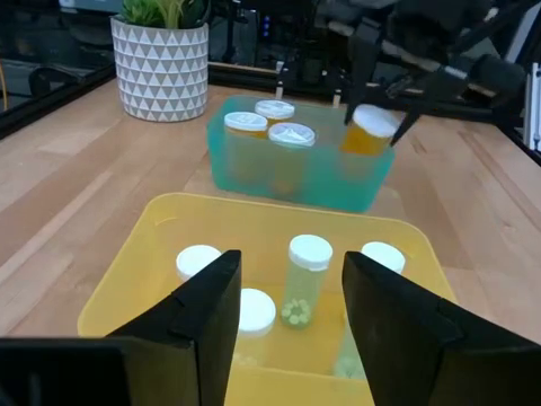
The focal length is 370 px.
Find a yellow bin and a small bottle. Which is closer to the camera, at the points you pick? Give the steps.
Yellow bin: pixel (185, 220), depth ≈ 26.3 cm
Small bottle: pixel (310, 248), depth ≈ 22.7 cm
Compare the depths: 22.7 < 26.3
Closer to the camera: small bottle
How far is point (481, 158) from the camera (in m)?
0.539
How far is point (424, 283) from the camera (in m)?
0.231
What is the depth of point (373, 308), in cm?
8.3
